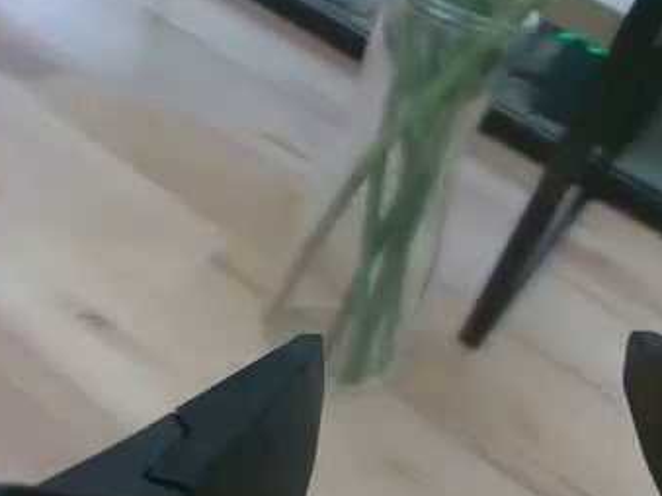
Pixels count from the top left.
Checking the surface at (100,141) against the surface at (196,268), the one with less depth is the surface at (196,268).
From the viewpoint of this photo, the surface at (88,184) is 294 millimetres away.
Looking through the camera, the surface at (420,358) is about 258 millimetres away.
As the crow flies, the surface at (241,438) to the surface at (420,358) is 194 millimetres.
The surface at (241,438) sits 71 millimetres from the camera.
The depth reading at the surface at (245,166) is 334 millimetres.
